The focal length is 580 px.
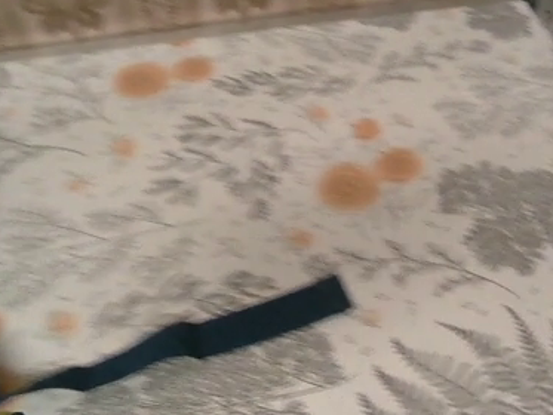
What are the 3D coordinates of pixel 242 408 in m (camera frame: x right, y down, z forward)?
(-0.018, 0.105, 0.303)

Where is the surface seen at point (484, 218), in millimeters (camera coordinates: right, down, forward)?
(136, 7, 371)

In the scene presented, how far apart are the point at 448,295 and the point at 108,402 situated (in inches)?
7.85

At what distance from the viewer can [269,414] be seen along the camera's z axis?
0.302 m

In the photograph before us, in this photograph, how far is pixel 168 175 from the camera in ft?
1.291

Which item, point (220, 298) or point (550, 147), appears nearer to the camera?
point (220, 298)

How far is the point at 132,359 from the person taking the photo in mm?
314

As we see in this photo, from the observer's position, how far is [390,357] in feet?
1.043

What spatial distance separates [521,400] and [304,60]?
0.293m

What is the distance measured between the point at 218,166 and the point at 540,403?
24.5cm

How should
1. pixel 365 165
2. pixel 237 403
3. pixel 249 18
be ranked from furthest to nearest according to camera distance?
pixel 249 18 > pixel 365 165 > pixel 237 403

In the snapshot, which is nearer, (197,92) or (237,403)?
(237,403)

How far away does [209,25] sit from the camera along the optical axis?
1.646 ft

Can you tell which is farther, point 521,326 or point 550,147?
point 550,147

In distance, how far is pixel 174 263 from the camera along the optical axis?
1.163 ft

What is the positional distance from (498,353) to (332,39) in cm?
28.2

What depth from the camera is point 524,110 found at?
0.428 m

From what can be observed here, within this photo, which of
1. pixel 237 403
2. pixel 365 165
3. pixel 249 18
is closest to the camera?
pixel 237 403

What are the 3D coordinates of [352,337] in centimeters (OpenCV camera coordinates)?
(4.3, 7.3, 32.5)

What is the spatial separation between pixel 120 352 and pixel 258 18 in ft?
1.027

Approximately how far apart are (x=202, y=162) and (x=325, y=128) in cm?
9.1

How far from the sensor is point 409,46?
471 millimetres

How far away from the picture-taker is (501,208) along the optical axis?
1.234ft
